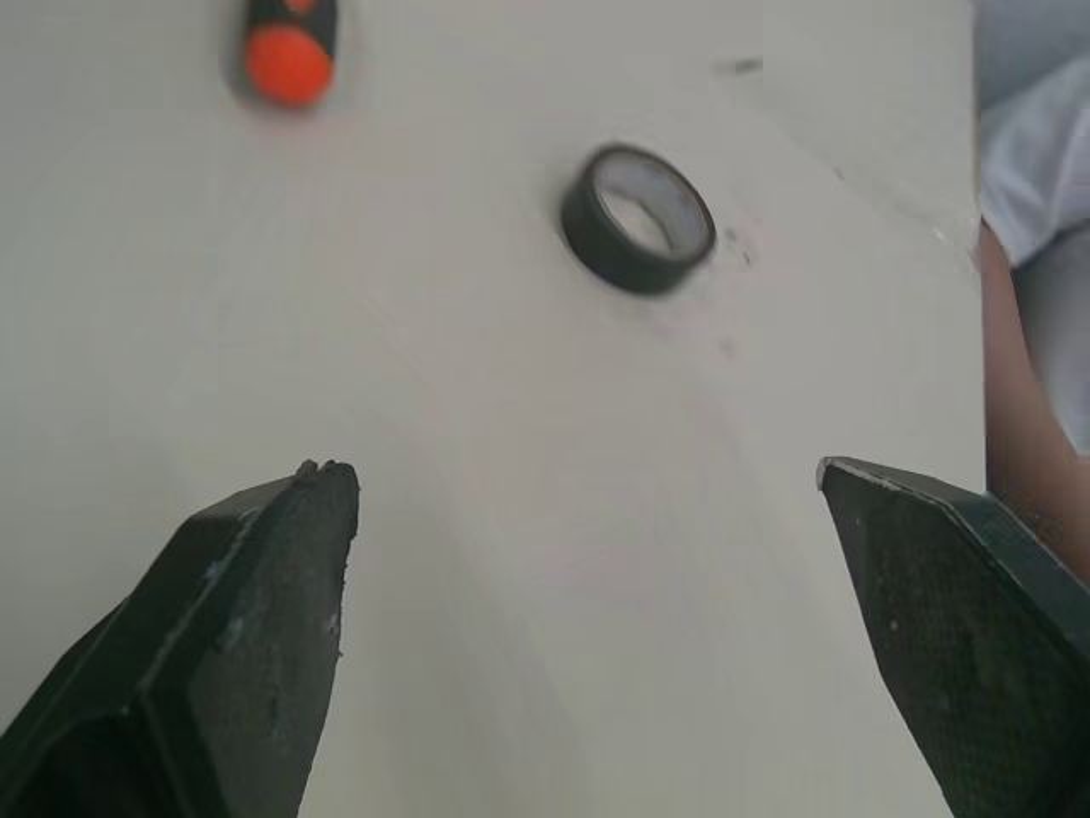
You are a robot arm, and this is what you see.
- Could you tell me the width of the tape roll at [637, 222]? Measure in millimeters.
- ~46 mm.
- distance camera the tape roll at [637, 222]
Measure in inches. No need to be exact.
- ~9 in.
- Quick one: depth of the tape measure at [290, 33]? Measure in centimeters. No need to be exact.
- ~17 cm.
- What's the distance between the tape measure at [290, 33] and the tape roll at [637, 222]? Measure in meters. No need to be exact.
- ~0.11 m.
